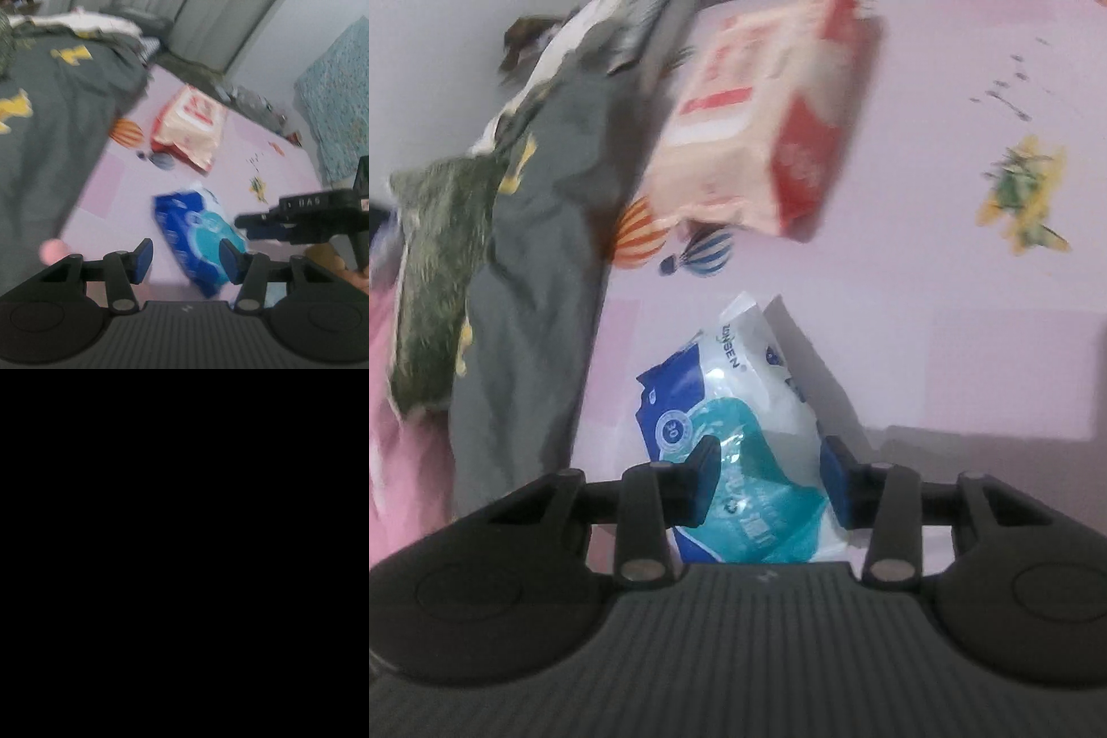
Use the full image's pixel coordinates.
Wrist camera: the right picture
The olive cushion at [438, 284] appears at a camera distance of four hundred thirty-two millimetres.
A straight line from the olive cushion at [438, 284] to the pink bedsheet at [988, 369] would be five hundred seventy millimetres long.
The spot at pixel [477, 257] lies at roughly four hundred sixty-three millimetres from the camera.
